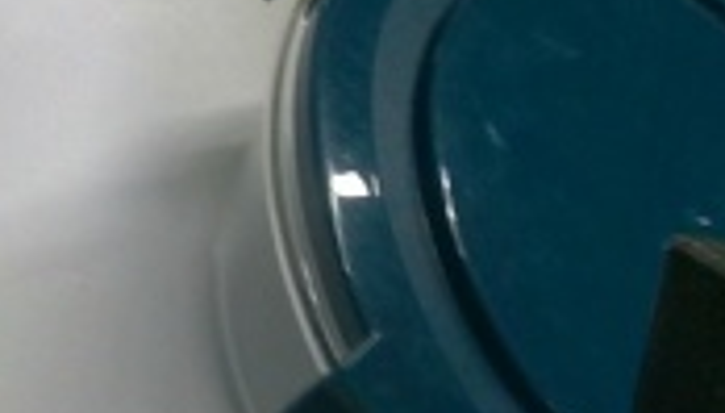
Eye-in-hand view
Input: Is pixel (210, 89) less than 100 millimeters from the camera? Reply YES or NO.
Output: NO
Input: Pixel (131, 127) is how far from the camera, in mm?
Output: 191 millimeters
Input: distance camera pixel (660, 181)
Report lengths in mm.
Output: 167 millimeters
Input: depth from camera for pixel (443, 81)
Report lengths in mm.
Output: 148 millimeters
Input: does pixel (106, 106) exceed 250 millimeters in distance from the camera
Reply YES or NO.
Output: NO
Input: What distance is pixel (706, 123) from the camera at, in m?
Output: 0.183 meters
